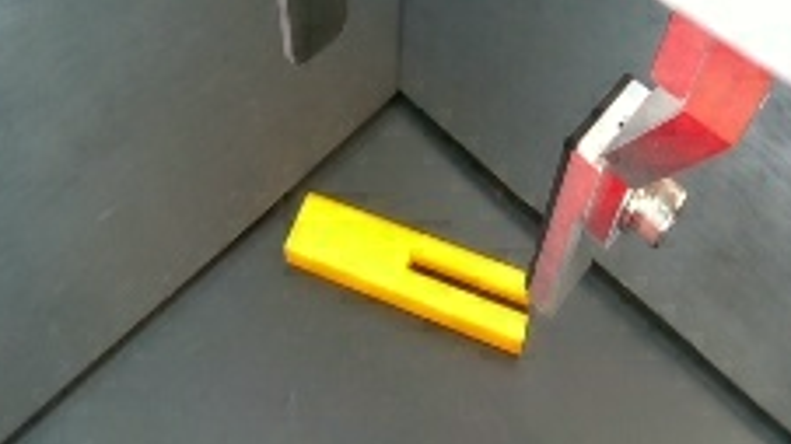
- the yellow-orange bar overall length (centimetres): 14.9
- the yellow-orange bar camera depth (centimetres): 33.9
